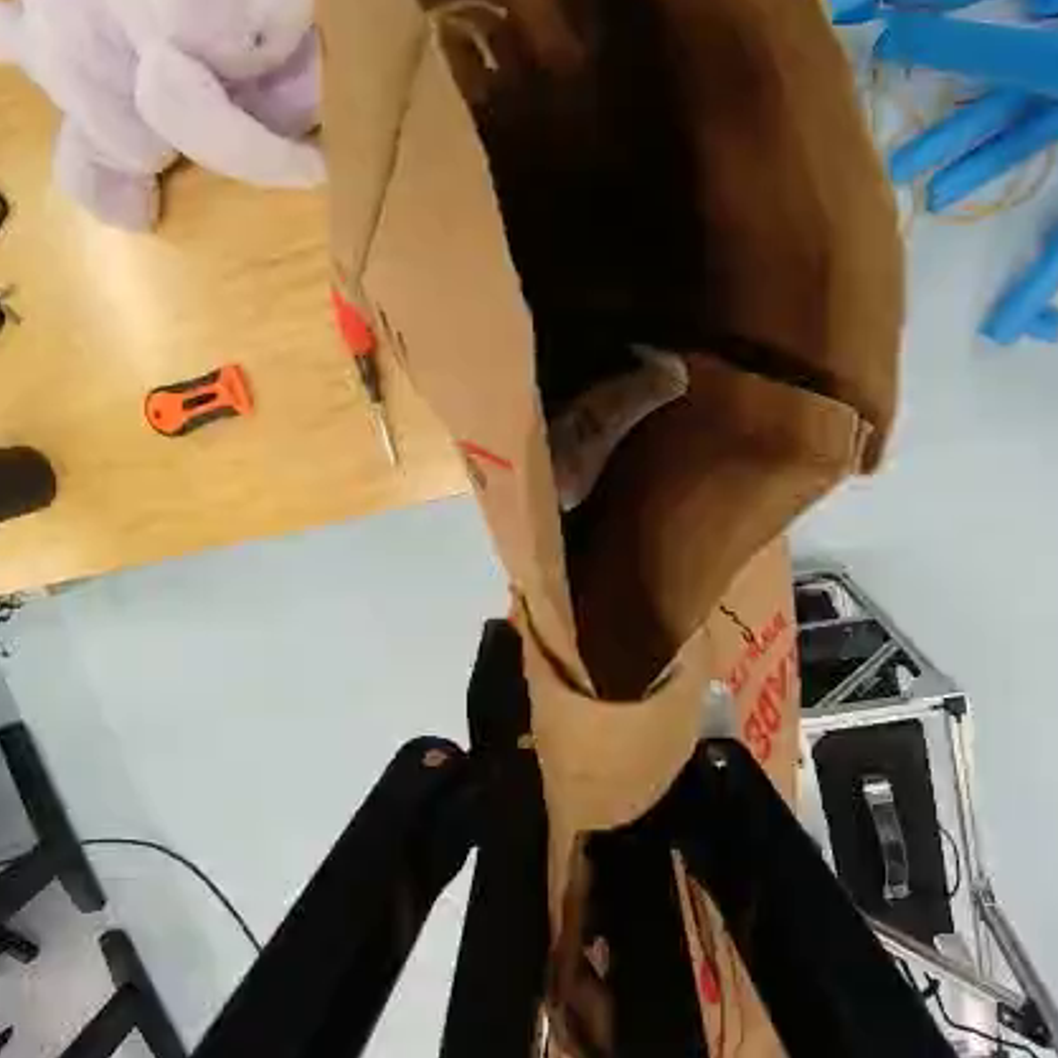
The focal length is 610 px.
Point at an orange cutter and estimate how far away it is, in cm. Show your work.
Position in the image: (201, 399)
Edge pixels: (146, 416), (251, 385)
Span in the image = √((251 - 146)² + (416 - 385)²) = 109 px
Real span ≈ 11.1 cm
Distance = focal length × real span / span in the image = 610 × 11.1 / 109 = 62.1 cm
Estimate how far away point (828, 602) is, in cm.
113.4
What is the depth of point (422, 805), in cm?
11.3
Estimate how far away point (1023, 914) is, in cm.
133.3
